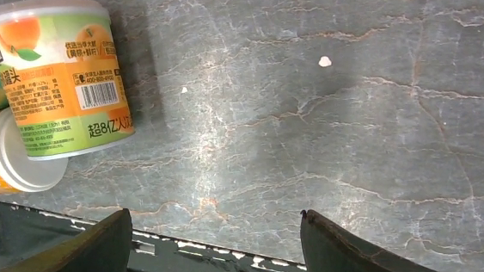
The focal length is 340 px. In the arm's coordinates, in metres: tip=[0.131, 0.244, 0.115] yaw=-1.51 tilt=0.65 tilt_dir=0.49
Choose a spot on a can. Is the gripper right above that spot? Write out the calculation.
Can: at (52, 45)
Going straight down, the gripper lands at: (259, 165)
Gap right in the image ≈ -0.106 m
Gap up in the image ≈ 0.079 m
Image right, in the arm's axes = (cos(yaw), sin(yaw)) = (cos(-1.51), sin(-1.51)) = (0.061, -0.998)
Image up, in the arm's axes = (-sin(yaw), cos(yaw)) = (0.998, 0.061)
Move = gap right × image right + gap up × image up = -0.106 × (0.061, -0.998) + 0.079 × (0.998, 0.061) = (0.072, 0.111) m
Target = tip + move = (0.131, 0.244) + (0.072, 0.111) = (0.203, 0.355) m
Distance to move = √(0.072² + 0.111²) = 0.132 m
Lined up (within 0.02 m)? 0.132 ≥ 0.02, so no
